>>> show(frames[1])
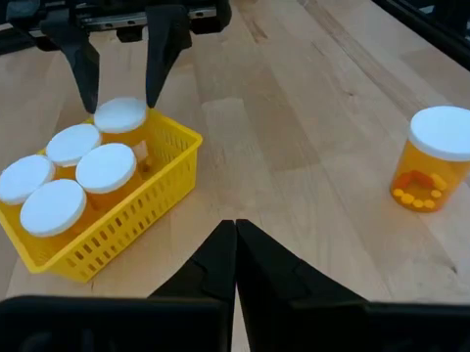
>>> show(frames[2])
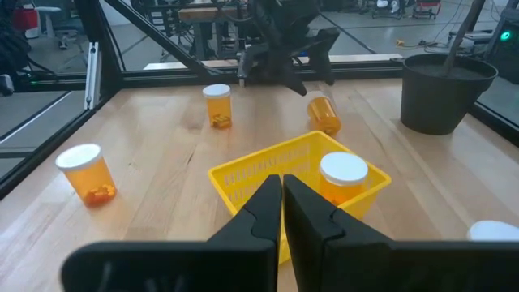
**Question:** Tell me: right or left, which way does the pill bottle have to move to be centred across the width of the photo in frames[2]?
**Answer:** right

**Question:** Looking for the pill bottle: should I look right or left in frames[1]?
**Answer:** right

